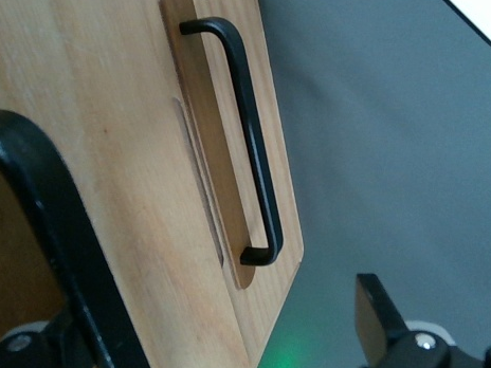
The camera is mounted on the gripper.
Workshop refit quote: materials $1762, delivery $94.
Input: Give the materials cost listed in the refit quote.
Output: The materials cost is $1762.
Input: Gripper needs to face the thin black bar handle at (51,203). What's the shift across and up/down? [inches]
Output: left by 1.6 inches, up by 1.7 inches
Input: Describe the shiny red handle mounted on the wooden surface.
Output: The handle on the wooden surface is black, not red.
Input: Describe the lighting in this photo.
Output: Dim and uneven
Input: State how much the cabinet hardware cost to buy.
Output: Can't tell from the photo
